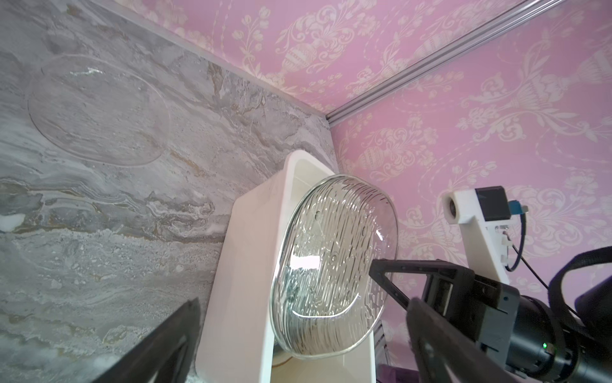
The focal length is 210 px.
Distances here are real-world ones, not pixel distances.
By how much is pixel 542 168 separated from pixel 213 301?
775 mm

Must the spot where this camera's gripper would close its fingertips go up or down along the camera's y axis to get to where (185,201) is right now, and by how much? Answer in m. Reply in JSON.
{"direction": "up", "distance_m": 0.030}

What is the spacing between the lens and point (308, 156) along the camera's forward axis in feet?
1.14

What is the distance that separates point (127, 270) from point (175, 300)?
75 millimetres

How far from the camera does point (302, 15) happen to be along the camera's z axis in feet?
1.50

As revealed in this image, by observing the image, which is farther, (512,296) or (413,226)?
(413,226)

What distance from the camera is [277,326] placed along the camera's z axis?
0.15 metres

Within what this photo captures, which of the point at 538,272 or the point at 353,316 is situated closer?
the point at 353,316

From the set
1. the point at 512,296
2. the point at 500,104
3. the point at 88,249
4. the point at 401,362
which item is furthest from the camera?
the point at 401,362

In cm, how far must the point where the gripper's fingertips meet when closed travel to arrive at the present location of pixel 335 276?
12.1

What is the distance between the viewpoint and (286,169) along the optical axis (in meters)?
0.30

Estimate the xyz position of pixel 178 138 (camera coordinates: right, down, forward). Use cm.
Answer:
(-21.9, -8.2, 37.8)

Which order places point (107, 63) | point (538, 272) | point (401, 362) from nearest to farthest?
point (107, 63)
point (538, 272)
point (401, 362)

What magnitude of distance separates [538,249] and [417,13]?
61.1 cm

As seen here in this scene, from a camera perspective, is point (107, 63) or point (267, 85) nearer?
point (107, 63)

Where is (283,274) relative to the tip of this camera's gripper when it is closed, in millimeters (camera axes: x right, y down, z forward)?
(-14, 7, 57)

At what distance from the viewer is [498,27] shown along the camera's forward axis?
56.3cm

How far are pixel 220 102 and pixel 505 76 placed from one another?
28.77 inches

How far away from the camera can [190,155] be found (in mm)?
384

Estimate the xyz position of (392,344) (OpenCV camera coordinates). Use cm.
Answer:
(30.2, 49.8, 72.9)

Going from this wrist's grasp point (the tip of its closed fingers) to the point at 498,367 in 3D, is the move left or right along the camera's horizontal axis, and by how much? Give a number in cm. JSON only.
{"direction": "right", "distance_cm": 5.4}

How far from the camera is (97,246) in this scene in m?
0.27

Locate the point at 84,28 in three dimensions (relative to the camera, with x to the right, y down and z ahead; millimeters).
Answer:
(-321, -219, 314)

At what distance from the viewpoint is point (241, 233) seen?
345mm

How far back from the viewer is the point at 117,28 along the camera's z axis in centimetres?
34.7

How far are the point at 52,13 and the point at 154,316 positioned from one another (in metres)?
0.41

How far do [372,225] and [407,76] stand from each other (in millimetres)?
666
